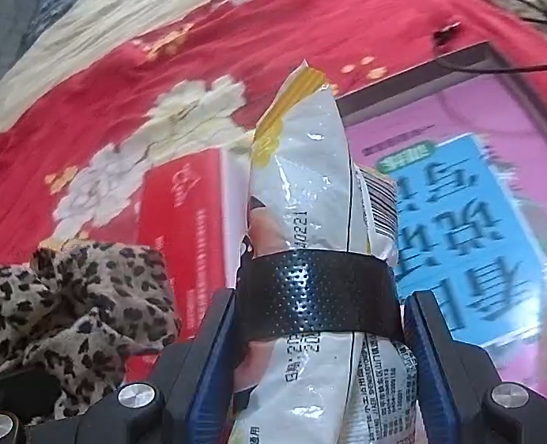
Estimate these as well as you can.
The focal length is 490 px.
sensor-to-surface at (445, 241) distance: 310 millimeters
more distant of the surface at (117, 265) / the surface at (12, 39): the surface at (12, 39)
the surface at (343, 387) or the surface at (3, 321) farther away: the surface at (3, 321)
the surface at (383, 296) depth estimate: 105 millimeters
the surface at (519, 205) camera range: 298 millimeters
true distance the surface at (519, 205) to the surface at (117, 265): 253 millimeters
